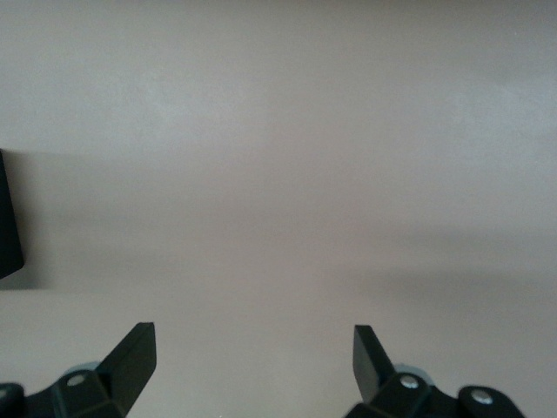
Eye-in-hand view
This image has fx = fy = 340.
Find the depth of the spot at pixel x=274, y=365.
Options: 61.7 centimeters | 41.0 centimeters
61.7 centimeters

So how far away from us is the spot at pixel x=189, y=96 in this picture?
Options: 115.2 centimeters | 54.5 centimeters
54.5 centimeters

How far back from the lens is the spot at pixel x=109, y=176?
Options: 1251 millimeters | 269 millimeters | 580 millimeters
580 millimeters

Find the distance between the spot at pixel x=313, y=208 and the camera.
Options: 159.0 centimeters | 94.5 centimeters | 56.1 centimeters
56.1 centimeters

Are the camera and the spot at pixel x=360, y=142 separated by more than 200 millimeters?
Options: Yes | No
Yes

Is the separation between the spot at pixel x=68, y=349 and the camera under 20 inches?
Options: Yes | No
No

